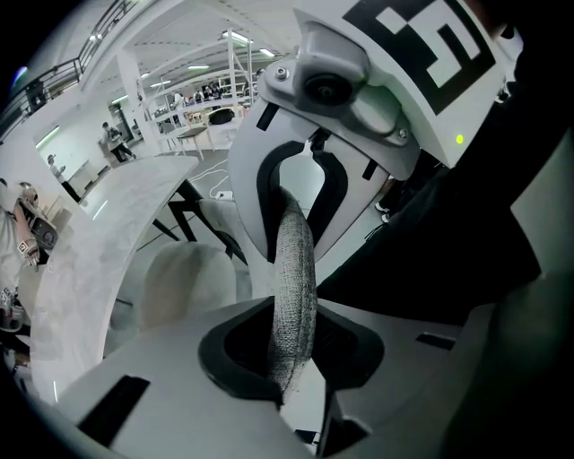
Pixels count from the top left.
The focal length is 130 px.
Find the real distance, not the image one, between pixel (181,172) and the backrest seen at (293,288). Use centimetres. About 34.6 cm.
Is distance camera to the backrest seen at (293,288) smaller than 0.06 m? no
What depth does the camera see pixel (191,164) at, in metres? Somewhere near 0.273 m.
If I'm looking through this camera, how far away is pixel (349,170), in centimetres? The camera is 10.7 cm from pixel (349,170).
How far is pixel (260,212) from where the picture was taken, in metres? 0.121 m or so.
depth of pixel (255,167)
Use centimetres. It's 10.9 cm away.
